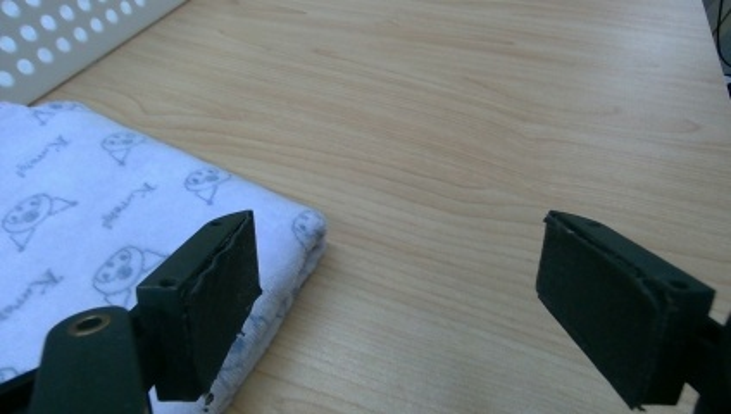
[request] What's the z-distance of pixel (x=628, y=140) from the camera? Use a full sentence.
[reply] The distance from the camera to pixel (x=628, y=140) is 21.1 centimeters.
[request] Estimate the camera's range to pixel (x=537, y=364). Use a full sentence.
[reply] Pixel (x=537, y=364) is at a depth of 14.0 centimeters.
[request] Which sits in front relative to the camera, pixel (x=31, y=73) or pixel (x=142, y=164)? Use a full sentence.
[reply] Comparing pixel (x=31, y=73) with pixel (x=142, y=164), the nearer to the camera is pixel (x=142, y=164).
[request] Tell me how far into the scene pixel (x=68, y=142) sits, measured from the camera. Use a full sentence.
[reply] From where the picture was taken, pixel (x=68, y=142) is about 18.4 centimeters away.
[request] Looking at this photo, what's the depth of pixel (x=530, y=144)? Use a full sentence.
[reply] The range from the camera to pixel (x=530, y=144) is 21.2 centimeters.
